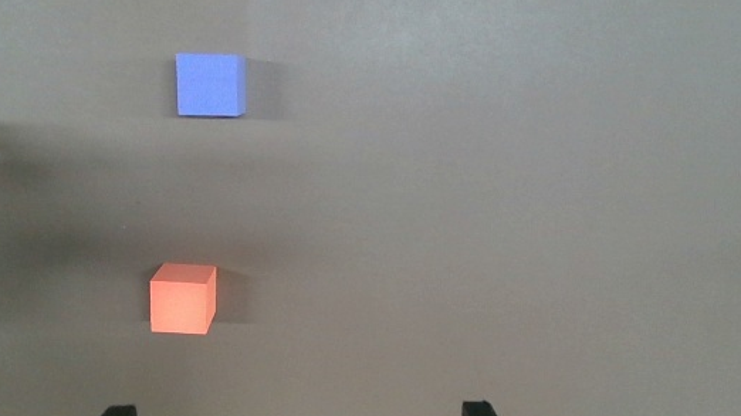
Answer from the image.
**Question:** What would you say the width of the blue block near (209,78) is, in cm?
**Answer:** around 6.6 centimeters

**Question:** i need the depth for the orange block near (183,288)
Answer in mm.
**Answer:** around 603 millimeters

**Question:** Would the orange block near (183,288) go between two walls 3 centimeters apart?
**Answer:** nope

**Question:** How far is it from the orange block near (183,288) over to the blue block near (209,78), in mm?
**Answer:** around 228 millimeters

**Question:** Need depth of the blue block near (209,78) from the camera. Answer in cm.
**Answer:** around 54.5 centimeters

